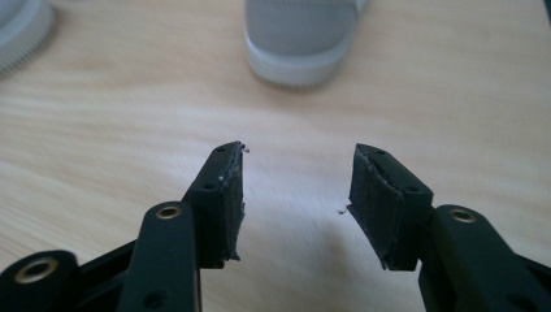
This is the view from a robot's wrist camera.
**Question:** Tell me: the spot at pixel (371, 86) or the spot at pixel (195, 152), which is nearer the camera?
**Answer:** The spot at pixel (195, 152)

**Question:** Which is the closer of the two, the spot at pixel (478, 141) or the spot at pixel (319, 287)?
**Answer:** The spot at pixel (319, 287)

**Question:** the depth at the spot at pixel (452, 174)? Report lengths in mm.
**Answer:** Around 138 mm

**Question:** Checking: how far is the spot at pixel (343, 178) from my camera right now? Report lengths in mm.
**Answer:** Around 138 mm

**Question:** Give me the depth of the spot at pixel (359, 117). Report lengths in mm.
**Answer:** Around 158 mm

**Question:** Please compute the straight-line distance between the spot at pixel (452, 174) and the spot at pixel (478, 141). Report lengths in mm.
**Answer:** Around 28 mm

